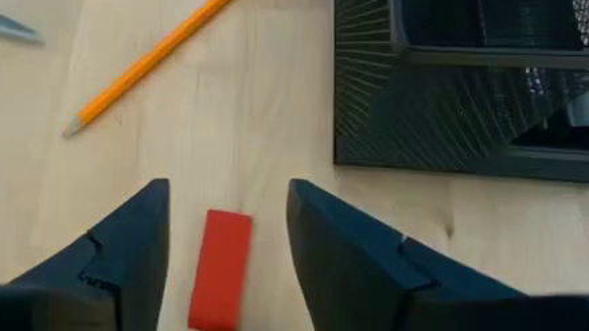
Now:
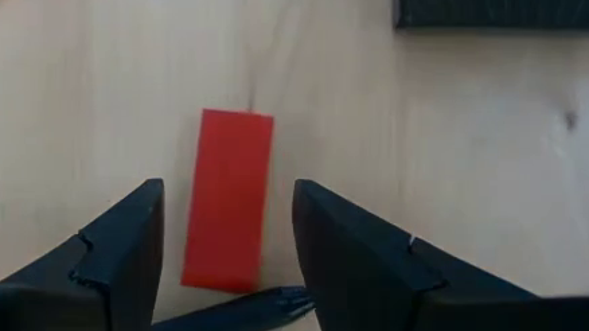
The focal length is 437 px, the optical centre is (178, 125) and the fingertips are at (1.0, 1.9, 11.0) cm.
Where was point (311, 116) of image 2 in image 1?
[277, 221]
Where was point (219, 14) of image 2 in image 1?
[223, 151]
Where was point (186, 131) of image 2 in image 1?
[196, 225]
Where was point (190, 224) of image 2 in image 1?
[194, 284]
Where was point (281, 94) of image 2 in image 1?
[259, 205]
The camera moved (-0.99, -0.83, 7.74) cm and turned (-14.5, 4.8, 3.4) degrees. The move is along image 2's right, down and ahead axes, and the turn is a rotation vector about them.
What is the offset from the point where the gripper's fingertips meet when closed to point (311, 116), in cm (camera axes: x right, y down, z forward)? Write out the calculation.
Same point in image 1: (277, 221)
Lens distortion: small
Corrected for the turn = (277, 221) rotated by (14.5, -4.8, -3.4) degrees = (239, 104)
Shift in x = 239 − 311 = -72 px
Pixels from centre = 239 − 178 = 61 px
Depth = (focal length × move right − pixels from centre × move ahead) / shift = (437 × (-0.99) − 61 × 7.74) / (-72) = (-432.63 − 472.14) / (-72) = -904.77 / (-72) = 12.6 cm
Right of the camera = (x − centre x) × depth / focal length = (311 − 178) × 12.6 / 437 = 3.8 cm
Down from the camera = (y − centre y) × depth / focal length = (116 − 125) × 12.6 / 437 = -0.3 cm
Offset = (right, down, depth) − fingertips = (3.8, -0.3, 12.6) − (1.0, 1.9, 11.0) = (2.8, -2.2, 1.6) cm
Between the fingers? no
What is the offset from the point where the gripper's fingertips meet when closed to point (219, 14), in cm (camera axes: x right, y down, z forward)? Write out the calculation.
Same point in image 1: (223, 151)
Lens distortion: small
Corrected for the turn = (223, 151) rotated by (14.5, -4.8, -3.4) degrees = (185, 38)
Shift in x = 185 − 219 = -34 px
Pixels from centre = 185 − 178 = 7 px
Depth = (focal length × move right − pixels from centre × move ahead) / shift = (437 × (-0.99) − 7 × 7.74) / (-34) = (-432.63 − 54.18) / (-34) = -486.81 / (-34) = 14.3 cm
Right of the camera = (x − centre x) × depth / focal length = (219 − 178) × 14.3 / 437 = 1.3 cm
Down from the camera = (y − centre y) × depth / focal length = (14 − 125) × 14.3 / 437 = -3.6 cm
Offset = (right, down, depth) − fingertips = (1.3, -3.6, 14.3) − (1.0, 1.9, 11.0) = (0.3, -5.5, 3.3) cm
Between the fingers? no
